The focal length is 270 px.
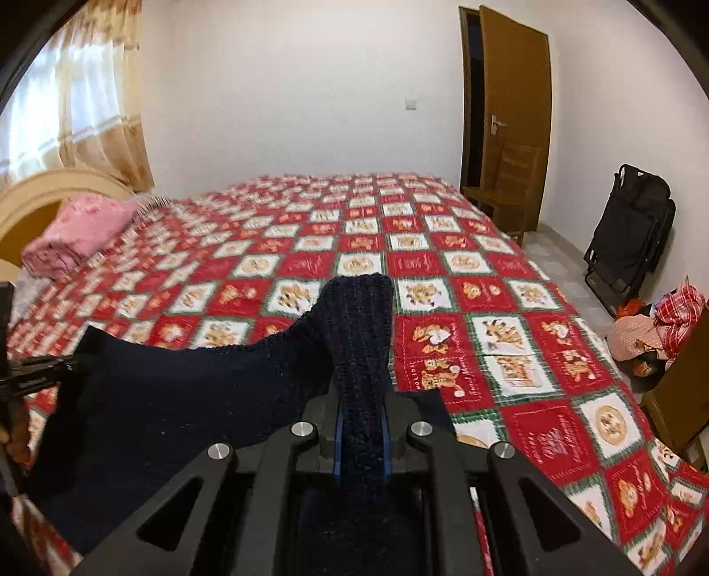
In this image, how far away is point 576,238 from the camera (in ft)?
5.442

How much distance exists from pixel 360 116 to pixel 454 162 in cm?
83.6

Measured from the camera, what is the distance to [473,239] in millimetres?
536

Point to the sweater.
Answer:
(177,399)

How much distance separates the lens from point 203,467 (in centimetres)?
5.5

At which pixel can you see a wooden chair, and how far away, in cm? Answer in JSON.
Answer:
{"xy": [510, 191], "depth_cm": 167.7}

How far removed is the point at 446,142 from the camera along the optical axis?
1.802 metres

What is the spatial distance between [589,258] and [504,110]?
1.250 meters

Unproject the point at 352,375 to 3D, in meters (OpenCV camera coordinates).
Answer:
(-0.002, 0.028, 0.105)

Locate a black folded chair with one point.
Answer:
(629, 239)

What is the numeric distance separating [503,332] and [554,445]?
0.166m

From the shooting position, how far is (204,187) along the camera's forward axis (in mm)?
1725

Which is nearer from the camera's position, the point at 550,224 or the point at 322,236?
the point at 322,236

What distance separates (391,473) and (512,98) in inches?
93.33

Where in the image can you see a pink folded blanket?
(80,235)

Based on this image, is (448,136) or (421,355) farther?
(448,136)

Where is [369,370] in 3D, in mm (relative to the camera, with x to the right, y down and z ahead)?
(5, 26, 106)

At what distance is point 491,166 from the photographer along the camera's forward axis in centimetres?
169.8

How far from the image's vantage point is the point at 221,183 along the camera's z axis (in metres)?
1.745

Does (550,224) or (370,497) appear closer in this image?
(370,497)

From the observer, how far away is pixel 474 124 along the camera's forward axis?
5.487 feet
